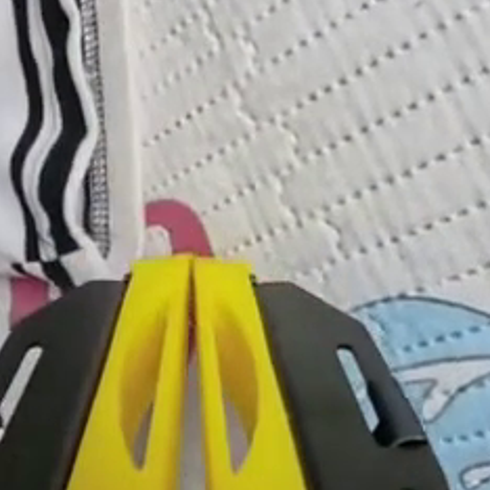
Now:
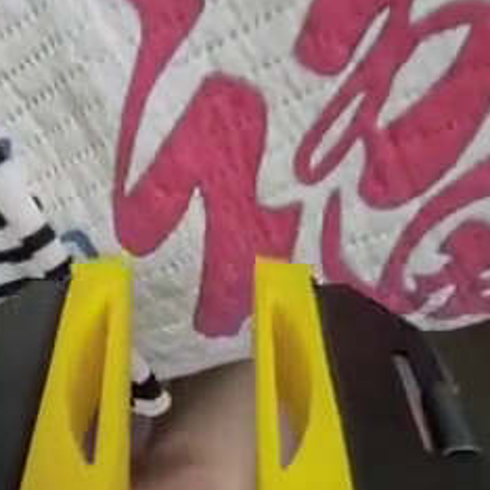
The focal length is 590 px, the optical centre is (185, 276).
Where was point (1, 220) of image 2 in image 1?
out of view
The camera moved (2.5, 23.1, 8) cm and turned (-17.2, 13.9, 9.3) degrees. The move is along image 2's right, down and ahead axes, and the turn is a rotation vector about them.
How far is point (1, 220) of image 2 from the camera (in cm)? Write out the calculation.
Match in image 1: out of view, so can't triangulate
Depth ≈ 23.3 cm
